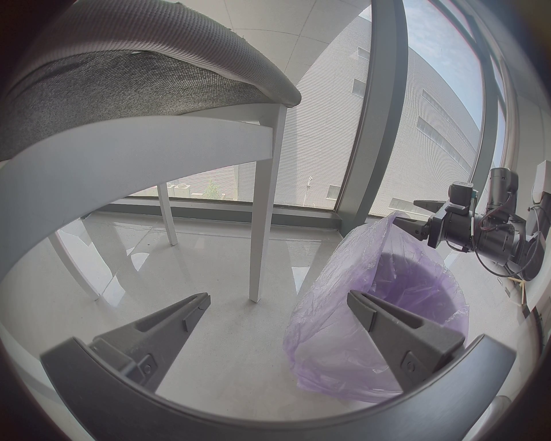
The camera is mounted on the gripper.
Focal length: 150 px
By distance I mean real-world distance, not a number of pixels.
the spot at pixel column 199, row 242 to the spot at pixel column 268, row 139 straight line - 49 centimetres
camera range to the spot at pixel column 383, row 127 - 41 centimetres
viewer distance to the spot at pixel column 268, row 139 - 16 centimetres
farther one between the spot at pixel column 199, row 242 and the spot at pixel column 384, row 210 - The spot at pixel column 384, row 210
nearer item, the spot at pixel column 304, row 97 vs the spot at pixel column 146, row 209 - The spot at pixel column 304, row 97
